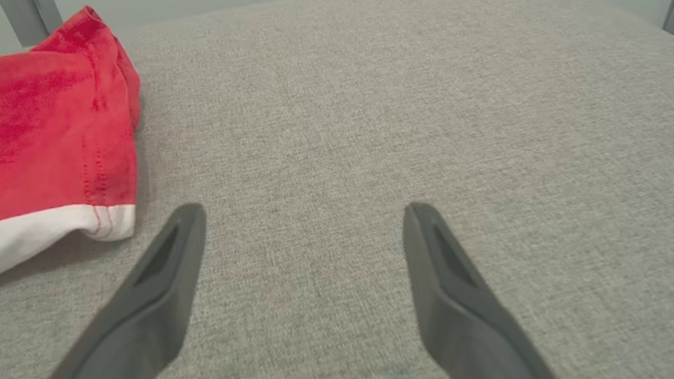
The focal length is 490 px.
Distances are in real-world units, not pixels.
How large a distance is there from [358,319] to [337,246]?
0.095 feet

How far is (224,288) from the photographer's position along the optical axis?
15.6 centimetres

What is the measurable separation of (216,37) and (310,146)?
0.477 ft

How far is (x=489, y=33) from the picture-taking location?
0.291m

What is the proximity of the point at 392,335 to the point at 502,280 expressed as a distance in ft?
0.135

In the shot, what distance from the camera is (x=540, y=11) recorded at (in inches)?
12.49

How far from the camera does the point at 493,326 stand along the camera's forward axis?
0.256ft

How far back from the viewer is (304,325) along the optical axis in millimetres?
147

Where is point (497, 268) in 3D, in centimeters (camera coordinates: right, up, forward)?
(5.1, -2.5, 16.4)

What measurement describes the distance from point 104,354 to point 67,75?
0.573 feet

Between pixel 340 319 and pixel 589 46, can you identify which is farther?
pixel 589 46

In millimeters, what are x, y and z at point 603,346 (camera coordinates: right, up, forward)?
(75, -44, 146)

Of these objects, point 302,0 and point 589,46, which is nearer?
point 589,46

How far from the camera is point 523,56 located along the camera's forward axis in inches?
10.54

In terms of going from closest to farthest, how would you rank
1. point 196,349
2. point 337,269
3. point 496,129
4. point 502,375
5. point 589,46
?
1. point 502,375
2. point 196,349
3. point 337,269
4. point 496,129
5. point 589,46

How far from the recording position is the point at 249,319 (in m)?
0.148

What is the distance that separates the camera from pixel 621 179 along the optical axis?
0.195m

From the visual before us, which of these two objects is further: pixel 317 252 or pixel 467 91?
pixel 467 91

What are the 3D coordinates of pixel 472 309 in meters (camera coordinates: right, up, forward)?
(0.021, -0.019, 0.081)

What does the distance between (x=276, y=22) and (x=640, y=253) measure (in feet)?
0.814

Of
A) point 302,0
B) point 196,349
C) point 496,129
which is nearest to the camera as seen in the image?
point 196,349

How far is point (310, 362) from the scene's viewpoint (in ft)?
0.458

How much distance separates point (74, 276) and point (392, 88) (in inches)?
6.50
